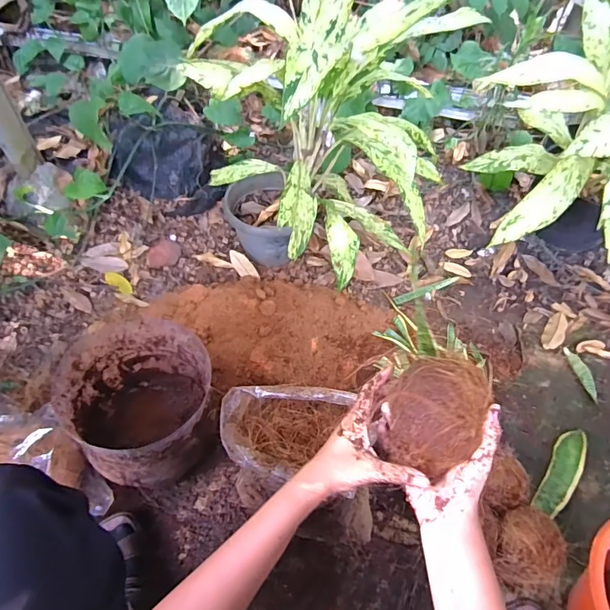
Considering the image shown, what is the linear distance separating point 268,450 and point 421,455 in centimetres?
32.1

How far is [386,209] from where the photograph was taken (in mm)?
1310

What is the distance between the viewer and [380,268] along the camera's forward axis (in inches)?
47.33

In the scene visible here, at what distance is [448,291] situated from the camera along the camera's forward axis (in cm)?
117.7

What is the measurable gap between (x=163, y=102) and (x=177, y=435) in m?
0.928

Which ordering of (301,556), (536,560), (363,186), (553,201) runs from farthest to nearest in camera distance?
1. (363,186)
2. (553,201)
3. (301,556)
4. (536,560)

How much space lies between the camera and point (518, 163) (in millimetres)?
1011

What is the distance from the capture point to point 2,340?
994mm

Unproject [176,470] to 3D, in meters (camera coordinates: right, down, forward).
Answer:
(-0.228, 0.294, 0.764)

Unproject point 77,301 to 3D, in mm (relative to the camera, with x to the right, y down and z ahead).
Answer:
(-576, -8, 1093)

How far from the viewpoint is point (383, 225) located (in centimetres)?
104.5

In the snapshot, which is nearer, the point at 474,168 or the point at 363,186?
the point at 474,168

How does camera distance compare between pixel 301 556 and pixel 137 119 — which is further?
pixel 137 119

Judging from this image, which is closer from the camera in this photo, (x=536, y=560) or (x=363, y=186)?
(x=536, y=560)

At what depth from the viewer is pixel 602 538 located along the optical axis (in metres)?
0.607

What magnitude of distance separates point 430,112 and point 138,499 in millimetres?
1302

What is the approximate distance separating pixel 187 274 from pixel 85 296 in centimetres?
25.9

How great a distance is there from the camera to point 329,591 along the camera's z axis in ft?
2.383

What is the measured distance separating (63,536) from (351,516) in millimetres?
490

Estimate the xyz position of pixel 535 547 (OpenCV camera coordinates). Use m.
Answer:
(0.363, 0.382, 0.678)

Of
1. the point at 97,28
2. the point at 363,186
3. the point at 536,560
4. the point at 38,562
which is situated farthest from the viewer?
the point at 97,28

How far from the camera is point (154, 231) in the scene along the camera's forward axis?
3.960 feet

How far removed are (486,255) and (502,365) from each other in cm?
34.3
